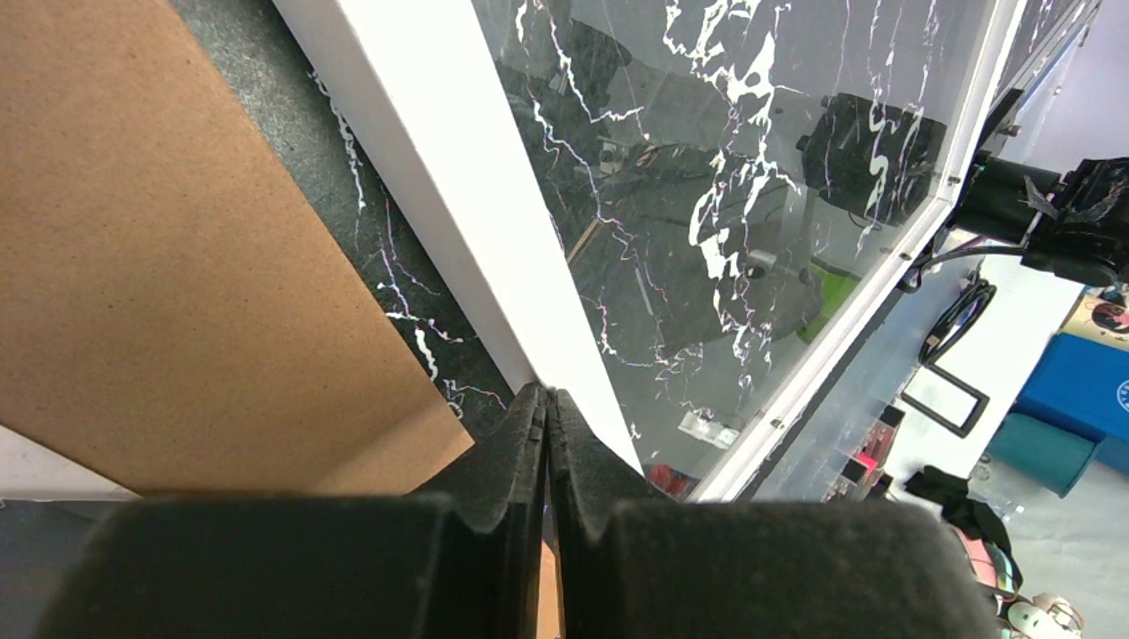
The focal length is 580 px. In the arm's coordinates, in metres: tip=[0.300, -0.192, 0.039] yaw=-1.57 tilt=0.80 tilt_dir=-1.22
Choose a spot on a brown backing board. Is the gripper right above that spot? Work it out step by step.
Brown backing board: at (209, 369)
Where the gripper would land: (492, 355)
Gap right in the image ≈ -0.065 m
Gap up in the image ≈ 0.034 m (measured parallel to the ground, though from here the point appears below the landing spot)
Image right, in the arm's axes = (cos(yaw), sin(yaw)) = (cos(-1.57), sin(-1.57)) = (0.001, -1.000)
Image up, in the arm's axes = (-sin(yaw), cos(yaw)) = (1.000, 0.001)
Move = gap right · image right + gap up · image up = -0.065 · (0.001, -1.000) + 0.034 · (1.000, 0.001) = (0.034, 0.065) m
Goal = tip + move = (0.300, -0.192) + (0.034, 0.065) = (0.334, -0.127) m
Length of the move = √(0.034² + 0.065²) = 0.073 m
Lined up (within 0.02 m)? 0.073 ≥ 0.02, so no
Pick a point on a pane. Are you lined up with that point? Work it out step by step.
Pane: at (735, 125)
Where the gripper would land: (492, 355)
Gap right in the image ≈ 0.111 m
Gap up in the image ≈ 0.042 m
Image right, in the arm's axes = (cos(yaw), sin(yaw)) = (cos(-1.57), sin(-1.57)) = (0.001, -1.000)
Image up, in the arm's axes = (-sin(yaw), cos(yaw)) = (1.000, 0.001)
Move = gap right · image right + gap up · image up = 0.111 · (0.001, -1.000) + 0.042 · (1.000, 0.001) = (0.042, -0.111) m
Goal = tip + move = (0.300, -0.192) + (0.042, -0.111) = (0.342, -0.303) m
Length of the move = √(0.042² + (-0.111)²) = 0.119 m
Lined up (within 0.02 m)? 0.119 ≥ 0.02, so no
